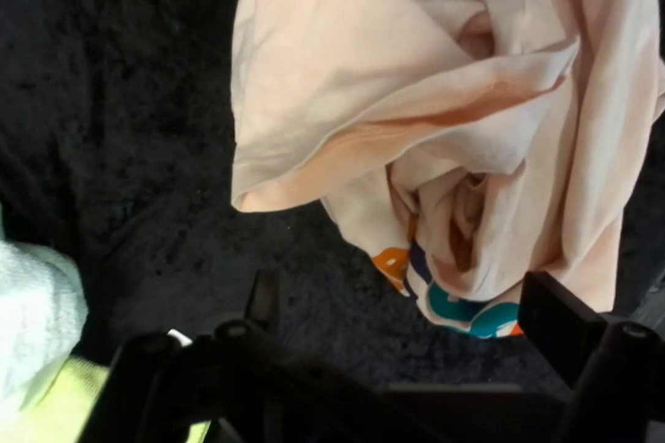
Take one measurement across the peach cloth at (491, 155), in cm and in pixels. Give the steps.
True size ~ 18.7 cm
Edges: (235, 155), (644, 155)
Size in pixels = 644 - 235 = 409 px
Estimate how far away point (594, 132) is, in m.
0.197
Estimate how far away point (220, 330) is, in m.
0.116
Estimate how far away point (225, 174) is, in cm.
26.4
